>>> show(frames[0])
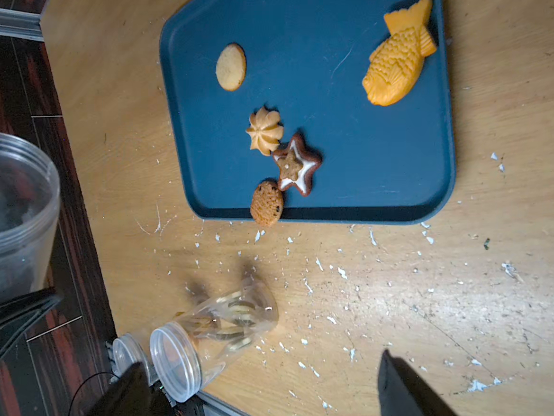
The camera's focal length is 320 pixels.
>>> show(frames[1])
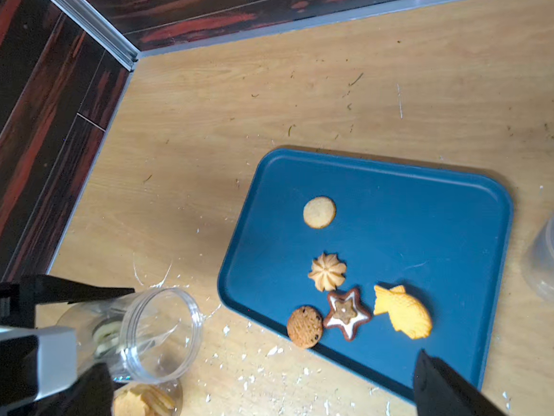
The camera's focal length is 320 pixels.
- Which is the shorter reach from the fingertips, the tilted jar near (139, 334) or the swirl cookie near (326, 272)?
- The tilted jar.
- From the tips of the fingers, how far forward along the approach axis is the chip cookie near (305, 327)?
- About 0.196 meters.
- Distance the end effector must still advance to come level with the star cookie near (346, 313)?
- About 0.190 meters.
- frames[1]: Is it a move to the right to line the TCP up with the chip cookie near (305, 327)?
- Yep.
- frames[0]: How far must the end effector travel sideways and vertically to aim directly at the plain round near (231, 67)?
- Left: 0.032 meters and up: 0.053 meters.
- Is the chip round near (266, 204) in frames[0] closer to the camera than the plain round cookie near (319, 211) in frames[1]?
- Yep.
